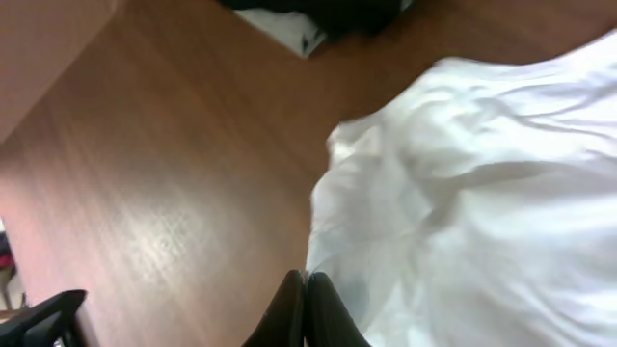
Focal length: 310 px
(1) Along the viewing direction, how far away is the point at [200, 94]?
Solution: 41.8 cm
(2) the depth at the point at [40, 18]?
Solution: 47.4 cm
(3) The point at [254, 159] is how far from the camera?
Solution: 36.3 cm
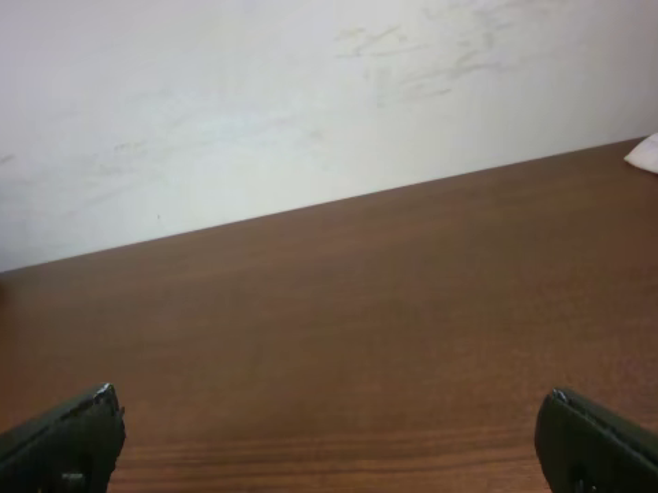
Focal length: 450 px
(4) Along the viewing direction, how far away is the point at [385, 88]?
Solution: 56.2 cm
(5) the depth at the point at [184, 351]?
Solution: 42.4 cm
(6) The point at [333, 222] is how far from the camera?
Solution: 58.2 cm
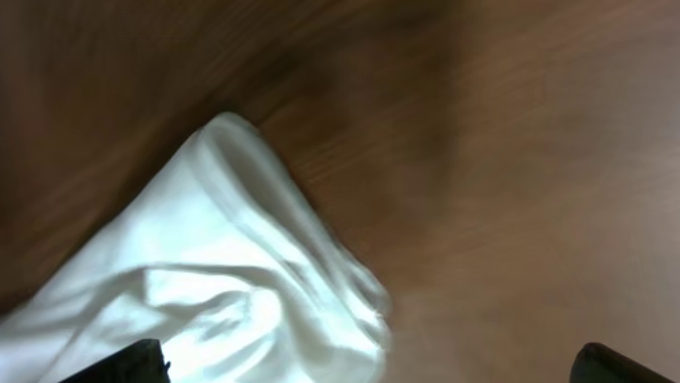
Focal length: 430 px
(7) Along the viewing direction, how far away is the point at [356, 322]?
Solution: 18.4 cm
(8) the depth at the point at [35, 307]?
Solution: 27.1 cm
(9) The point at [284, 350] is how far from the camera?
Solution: 19.9 cm
